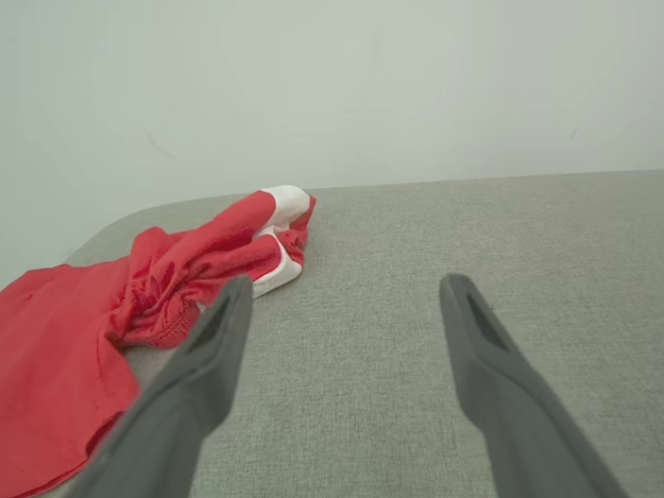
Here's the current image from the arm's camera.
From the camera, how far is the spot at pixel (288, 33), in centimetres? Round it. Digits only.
60

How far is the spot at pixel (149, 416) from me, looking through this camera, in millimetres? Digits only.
72

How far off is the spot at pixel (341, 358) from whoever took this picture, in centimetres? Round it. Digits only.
27

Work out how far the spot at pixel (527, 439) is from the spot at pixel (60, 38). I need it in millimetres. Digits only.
736

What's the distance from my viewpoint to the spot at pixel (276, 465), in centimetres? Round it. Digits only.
22

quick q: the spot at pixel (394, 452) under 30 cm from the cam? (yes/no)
yes

